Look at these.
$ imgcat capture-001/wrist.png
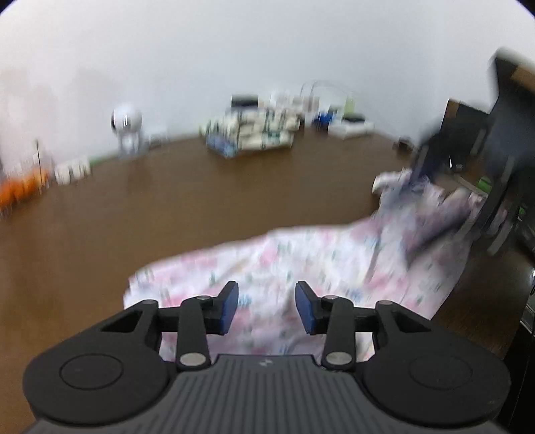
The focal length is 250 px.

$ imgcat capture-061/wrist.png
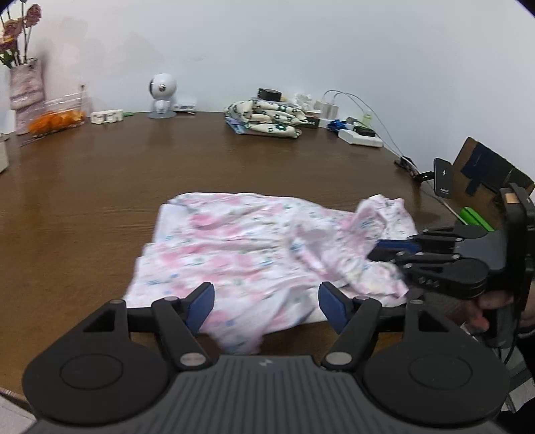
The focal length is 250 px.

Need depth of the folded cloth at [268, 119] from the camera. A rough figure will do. 56cm
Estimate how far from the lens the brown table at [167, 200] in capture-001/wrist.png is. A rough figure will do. 36cm
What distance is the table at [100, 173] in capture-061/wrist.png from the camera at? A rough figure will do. 33cm
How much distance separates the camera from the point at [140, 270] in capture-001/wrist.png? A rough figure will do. 24cm
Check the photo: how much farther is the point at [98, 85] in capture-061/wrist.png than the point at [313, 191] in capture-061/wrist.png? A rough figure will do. 17cm
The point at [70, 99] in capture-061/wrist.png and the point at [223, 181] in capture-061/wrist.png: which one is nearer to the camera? the point at [223, 181] in capture-061/wrist.png
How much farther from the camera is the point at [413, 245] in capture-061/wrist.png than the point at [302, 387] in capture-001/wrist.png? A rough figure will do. 19cm
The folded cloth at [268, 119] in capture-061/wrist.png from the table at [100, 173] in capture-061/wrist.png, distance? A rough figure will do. 39cm
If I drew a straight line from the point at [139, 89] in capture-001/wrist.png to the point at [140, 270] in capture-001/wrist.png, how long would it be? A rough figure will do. 54cm
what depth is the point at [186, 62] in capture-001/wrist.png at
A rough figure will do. 55cm
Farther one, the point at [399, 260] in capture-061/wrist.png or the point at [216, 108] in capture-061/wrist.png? the point at [216, 108] in capture-061/wrist.png
